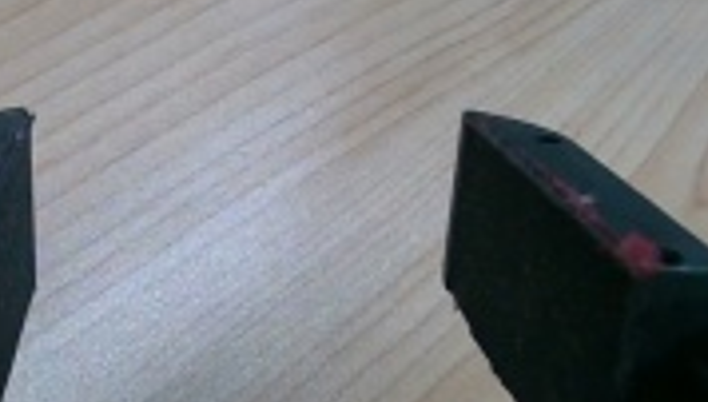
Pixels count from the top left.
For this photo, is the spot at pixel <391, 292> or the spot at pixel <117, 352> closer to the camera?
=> spot at pixel <117, 352>
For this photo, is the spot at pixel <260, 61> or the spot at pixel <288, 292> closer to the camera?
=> spot at pixel <288, 292>
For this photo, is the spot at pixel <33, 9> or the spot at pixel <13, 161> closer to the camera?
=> spot at pixel <13, 161>
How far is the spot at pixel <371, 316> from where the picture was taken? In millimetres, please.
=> 147
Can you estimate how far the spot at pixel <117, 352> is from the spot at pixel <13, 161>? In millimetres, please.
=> 54
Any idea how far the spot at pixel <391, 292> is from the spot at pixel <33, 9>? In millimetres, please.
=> 93
